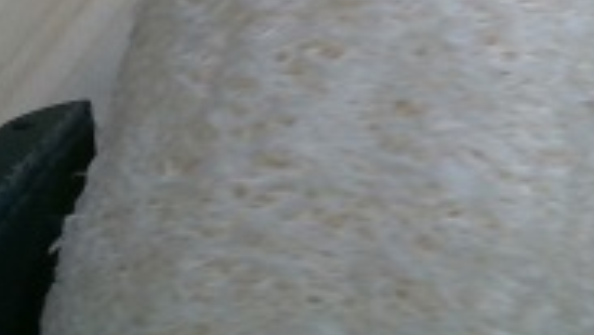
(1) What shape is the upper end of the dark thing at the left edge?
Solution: Curved on top, with a pointed corner
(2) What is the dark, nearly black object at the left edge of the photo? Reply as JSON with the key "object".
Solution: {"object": "gripper finger"}
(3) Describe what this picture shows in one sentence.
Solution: A blurry close-up of a pale, rough, fibrous surface with small tan pits fills most of the view, with a dark gripper finger at the left edge.
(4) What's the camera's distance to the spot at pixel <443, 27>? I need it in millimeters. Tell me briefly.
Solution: From the lens, the spot at pixel <443, 27> is about 63 millimeters away.
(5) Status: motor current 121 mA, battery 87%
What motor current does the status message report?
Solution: The reported motor current is 121 mA.
